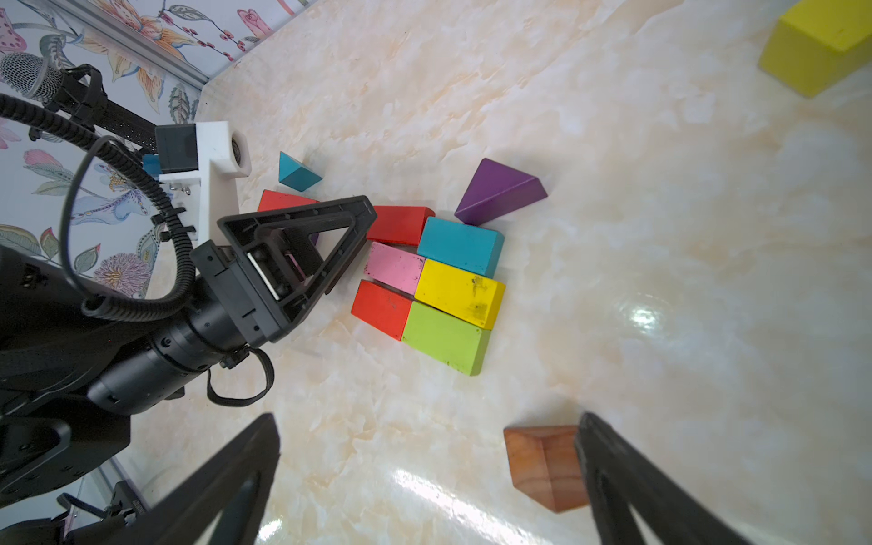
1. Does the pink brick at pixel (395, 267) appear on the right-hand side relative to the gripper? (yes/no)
no
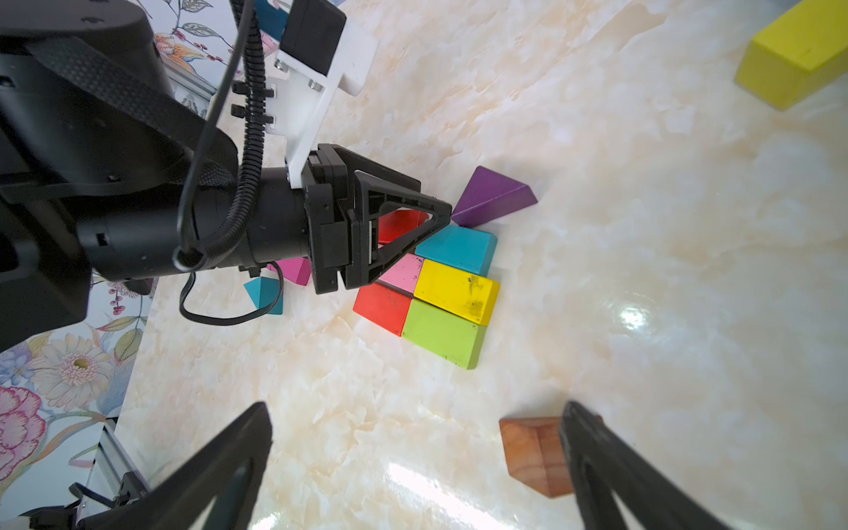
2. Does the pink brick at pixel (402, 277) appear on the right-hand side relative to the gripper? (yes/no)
no
